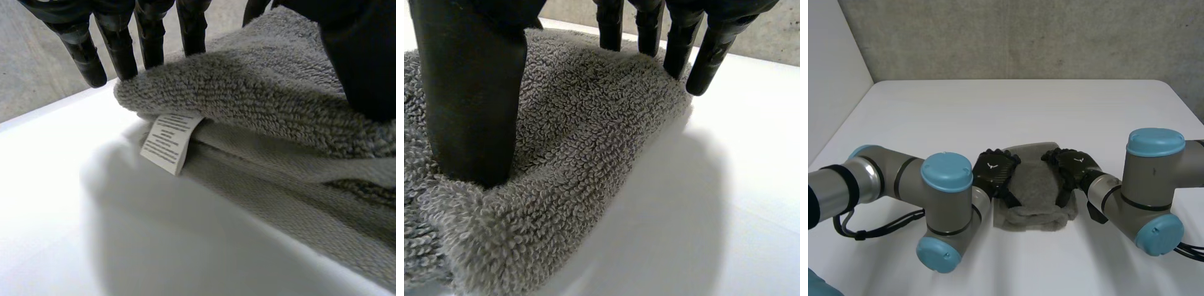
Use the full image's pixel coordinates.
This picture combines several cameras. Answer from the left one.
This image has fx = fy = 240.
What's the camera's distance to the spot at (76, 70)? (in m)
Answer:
Approx. 0.576 metres
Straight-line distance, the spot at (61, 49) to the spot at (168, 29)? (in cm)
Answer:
Approx. 29.1 centimetres
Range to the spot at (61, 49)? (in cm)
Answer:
Approx. 54.9 centimetres
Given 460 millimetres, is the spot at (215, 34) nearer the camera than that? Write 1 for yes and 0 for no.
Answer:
0
